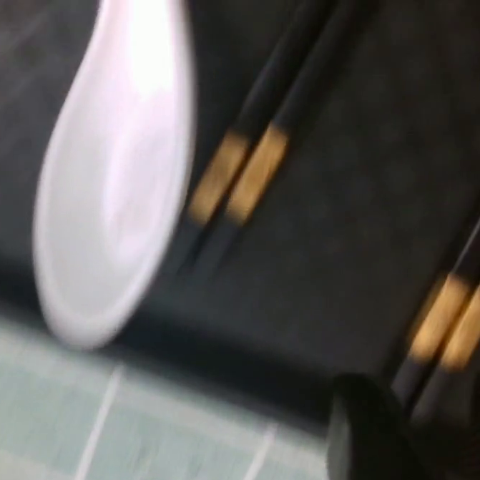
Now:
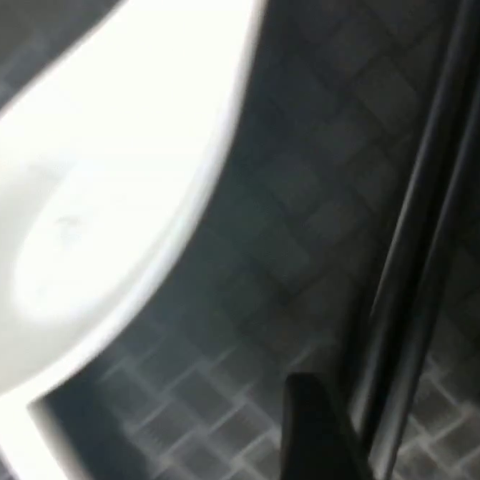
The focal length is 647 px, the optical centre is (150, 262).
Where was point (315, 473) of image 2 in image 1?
on the gripper
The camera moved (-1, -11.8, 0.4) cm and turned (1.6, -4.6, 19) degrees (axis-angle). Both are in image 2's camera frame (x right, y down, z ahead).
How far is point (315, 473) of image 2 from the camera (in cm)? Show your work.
Match in image 1: it moves with the camera, so can't triangulate
Depth by eye ≈ 8.2 cm
